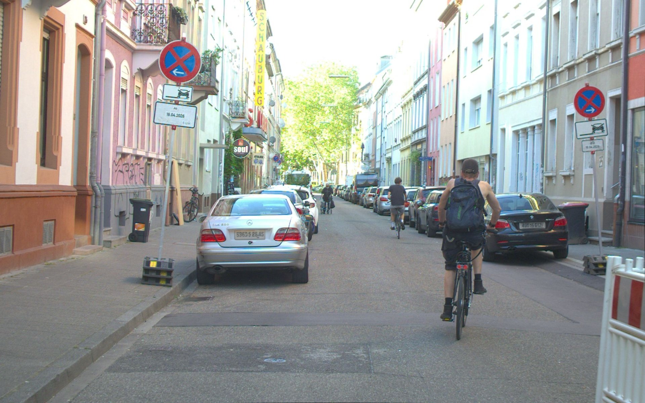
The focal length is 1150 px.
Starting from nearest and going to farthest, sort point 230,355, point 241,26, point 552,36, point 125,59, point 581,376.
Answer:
point 581,376 → point 230,355 → point 125,59 → point 552,36 → point 241,26

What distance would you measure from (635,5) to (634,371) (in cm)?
2472

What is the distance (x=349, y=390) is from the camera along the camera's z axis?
8.59 meters

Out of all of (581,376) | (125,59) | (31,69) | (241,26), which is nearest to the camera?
(581,376)

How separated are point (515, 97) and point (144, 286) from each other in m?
32.4

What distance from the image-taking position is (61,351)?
9539 millimetres

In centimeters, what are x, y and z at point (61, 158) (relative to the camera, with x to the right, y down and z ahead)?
(-426, -65, 1896)

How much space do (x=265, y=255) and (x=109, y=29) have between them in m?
7.11

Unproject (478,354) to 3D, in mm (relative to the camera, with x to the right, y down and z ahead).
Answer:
(1430, 1409, 10382)

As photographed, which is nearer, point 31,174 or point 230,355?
point 230,355

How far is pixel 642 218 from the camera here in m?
27.9

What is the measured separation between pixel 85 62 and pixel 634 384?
49.6 ft

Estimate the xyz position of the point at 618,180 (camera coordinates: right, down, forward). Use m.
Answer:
(7.73, -0.44, 29.86)

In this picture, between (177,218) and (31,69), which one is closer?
(31,69)

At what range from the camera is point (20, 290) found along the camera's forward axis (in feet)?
45.1

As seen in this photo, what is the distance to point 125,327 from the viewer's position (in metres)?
11.3

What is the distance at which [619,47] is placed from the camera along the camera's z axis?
2966 centimetres

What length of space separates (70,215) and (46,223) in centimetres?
170

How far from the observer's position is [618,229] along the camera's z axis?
97.1 ft

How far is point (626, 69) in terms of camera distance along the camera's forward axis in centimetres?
2937

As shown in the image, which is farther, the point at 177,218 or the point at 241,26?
the point at 241,26

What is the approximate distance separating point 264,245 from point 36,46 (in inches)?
172

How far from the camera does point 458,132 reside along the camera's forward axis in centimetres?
6276
